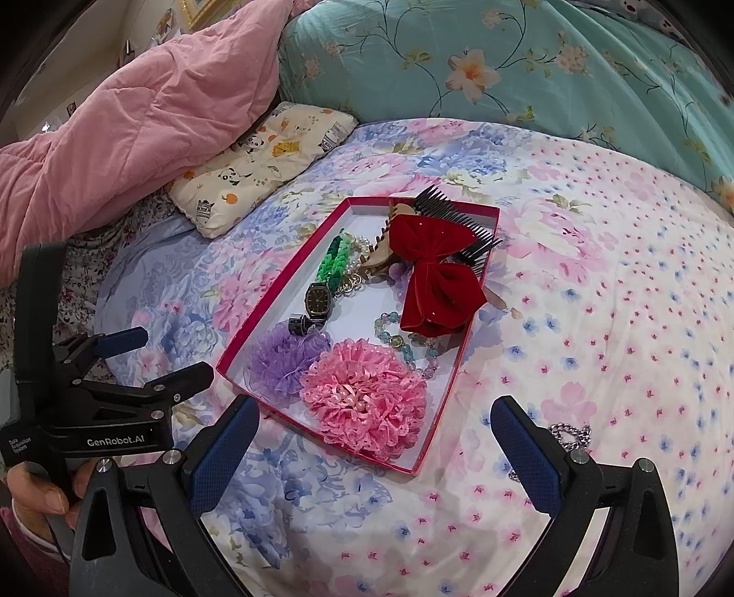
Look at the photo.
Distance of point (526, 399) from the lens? around 0.194 metres
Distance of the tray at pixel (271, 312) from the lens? around 0.301 metres
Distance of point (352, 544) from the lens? around 0.156 metres
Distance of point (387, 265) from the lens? around 0.287 metres
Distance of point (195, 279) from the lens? around 0.394 metres
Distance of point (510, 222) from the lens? around 0.304 metres
